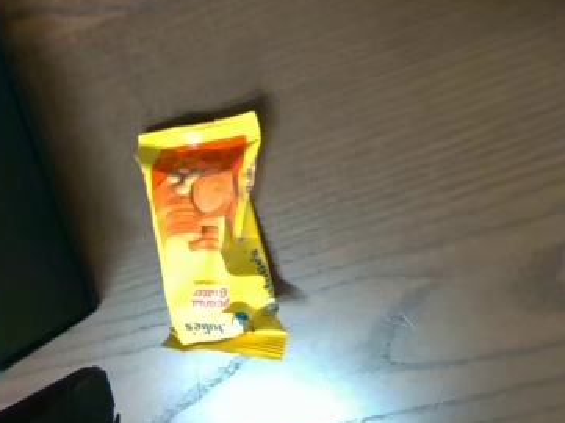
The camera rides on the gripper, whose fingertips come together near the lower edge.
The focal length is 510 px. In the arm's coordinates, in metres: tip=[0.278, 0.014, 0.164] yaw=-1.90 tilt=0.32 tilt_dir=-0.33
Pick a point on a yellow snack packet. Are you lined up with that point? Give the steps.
Yellow snack packet: pixel (196, 157)
Where the gripper would land: (352, 248)
Gap right in the picture ≈ -0.076 m
Gap up in the picture ≈ 0.048 m
Picture right, in the arm's axes = (cos(yaw), sin(yaw)) = (cos(-1.90), sin(-1.90)) = (-0.323, -0.946)
Picture up, in the arm's axes = (-sin(yaw), cos(yaw)) = (0.946, -0.323)
Move = gap right × picture right + gap up × picture up = -0.076 × (-0.323, -0.946) + 0.048 × (0.946, -0.323) = (0.070, 0.056) m
Goal = tip + move = (0.278, 0.014) + (0.070, 0.056) = (0.348, 0.070) m
Distance to move = √(0.070² + 0.056²) = 0.090 m
Lined up (within 0.02 m)? 0.090 ≥ 0.02, so no
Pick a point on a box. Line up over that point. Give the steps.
Box: pixel (13, 293)
Where the gripper would land: (352, 248)
Gap right in the picture ≈ -0.145 m
Gap up in the picture ≈ -0.011 m
Picture right, in the arm's axes = (cos(yaw), sin(yaw)) = (cos(-1.90), sin(-1.90)) = (-0.323, -0.946)
Picture up, in the arm's axes = (-sin(yaw), cos(yaw)) = (0.946, -0.323)
Move = gap right × picture right + gap up × picture up = -0.145 × (-0.323, -0.946) + (-0.011) × (0.946, -0.323) = (0.036, 0.141) m
Goal = tip + move = (0.278, 0.014) + (0.036, 0.141) = (0.314, 0.155) m
Distance to move = √(0.036² + 0.141²) = 0.146 m
Lined up already (within 0.02 m)? 0.146 ≥ 0.02, so no
